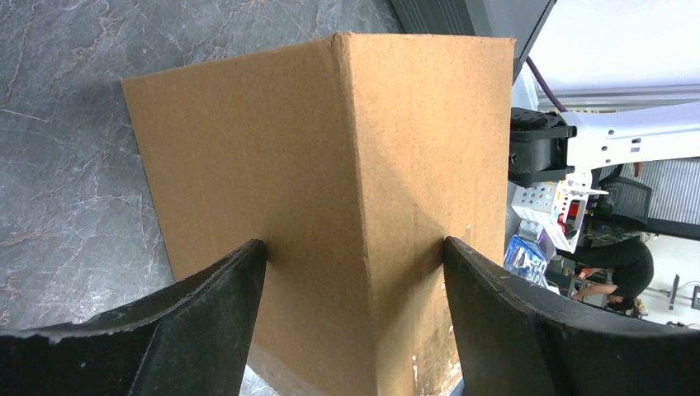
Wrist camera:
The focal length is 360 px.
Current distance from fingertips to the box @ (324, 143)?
The gap from the gripper tips to the box @ (324, 143) is around 6.0 cm.
